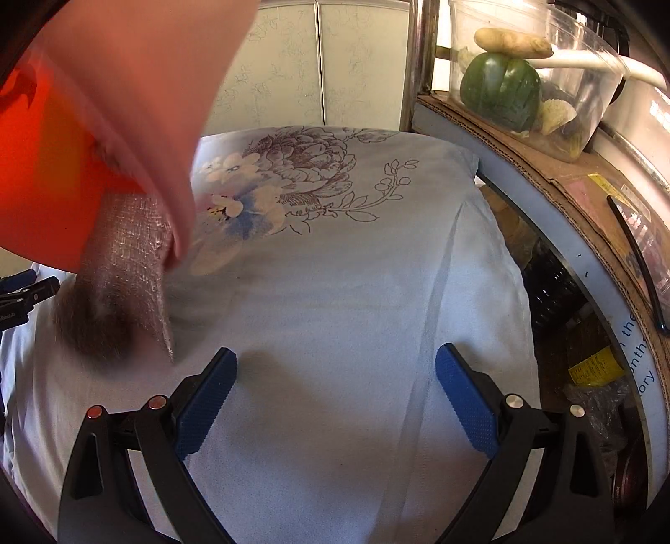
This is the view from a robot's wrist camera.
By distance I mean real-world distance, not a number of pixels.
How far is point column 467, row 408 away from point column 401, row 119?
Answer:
0.368 meters
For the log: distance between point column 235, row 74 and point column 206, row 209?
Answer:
0.584 meters
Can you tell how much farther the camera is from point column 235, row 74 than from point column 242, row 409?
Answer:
0.383 meters
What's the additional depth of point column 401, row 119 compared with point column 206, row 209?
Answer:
0.128 meters
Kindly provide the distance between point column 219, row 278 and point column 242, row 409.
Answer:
0.080 meters
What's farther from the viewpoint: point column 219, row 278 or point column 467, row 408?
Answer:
point column 219, row 278
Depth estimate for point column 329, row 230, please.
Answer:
0.167 meters
